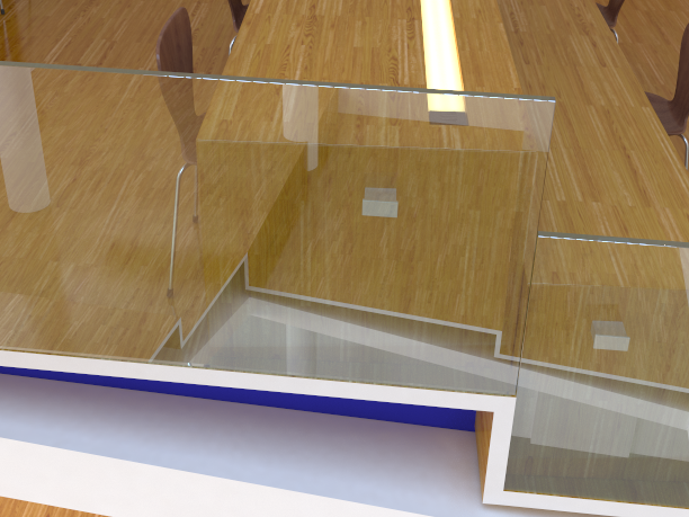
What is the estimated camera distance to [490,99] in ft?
6.64

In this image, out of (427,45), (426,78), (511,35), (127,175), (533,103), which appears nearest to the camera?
(533,103)

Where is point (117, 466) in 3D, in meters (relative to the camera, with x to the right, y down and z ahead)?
(-0.60, 0.55, 2.63)

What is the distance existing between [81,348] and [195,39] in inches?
90.3

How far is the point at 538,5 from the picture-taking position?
4.05 metres

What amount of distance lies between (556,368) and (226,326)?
79cm

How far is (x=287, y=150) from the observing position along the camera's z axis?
7.03ft

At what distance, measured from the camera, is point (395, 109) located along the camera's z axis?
2060mm

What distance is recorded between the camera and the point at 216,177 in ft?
7.21

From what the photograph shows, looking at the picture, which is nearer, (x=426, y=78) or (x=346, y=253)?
(x=346, y=253)

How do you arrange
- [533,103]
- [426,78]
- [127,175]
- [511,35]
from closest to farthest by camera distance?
[533,103] → [127,175] → [426,78] → [511,35]

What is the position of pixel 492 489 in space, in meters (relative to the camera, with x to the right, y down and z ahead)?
(0.38, 0.60, 2.58)

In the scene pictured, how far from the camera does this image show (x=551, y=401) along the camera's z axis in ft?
7.92

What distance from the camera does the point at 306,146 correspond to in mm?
2131

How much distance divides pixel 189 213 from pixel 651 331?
1.08 metres

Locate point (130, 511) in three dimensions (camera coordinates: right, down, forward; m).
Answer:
(-0.58, 0.69, 2.72)

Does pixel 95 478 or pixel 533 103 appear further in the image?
pixel 95 478

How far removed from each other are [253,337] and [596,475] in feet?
3.05

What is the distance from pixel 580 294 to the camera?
2244mm

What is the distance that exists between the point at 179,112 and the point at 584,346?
3.49 ft

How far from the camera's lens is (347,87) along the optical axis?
205 centimetres

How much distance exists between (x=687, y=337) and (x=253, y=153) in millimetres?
1063
